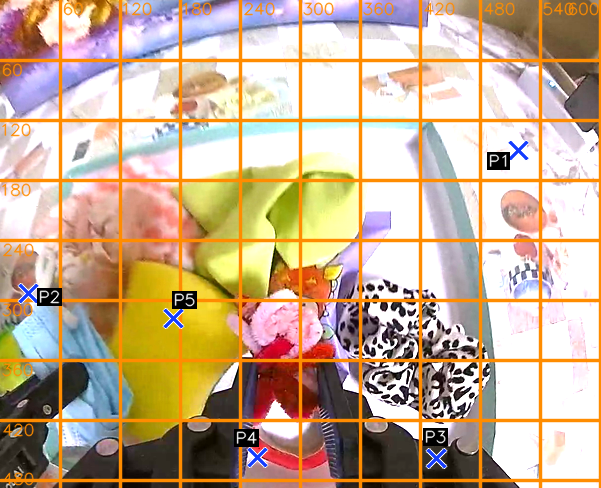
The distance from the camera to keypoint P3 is 6.0cm.
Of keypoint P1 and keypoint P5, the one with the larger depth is keypoint P1.
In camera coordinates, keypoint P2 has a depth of 19.1cm.
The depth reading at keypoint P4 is 14.7cm.
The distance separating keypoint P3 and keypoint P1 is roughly 28.0cm.
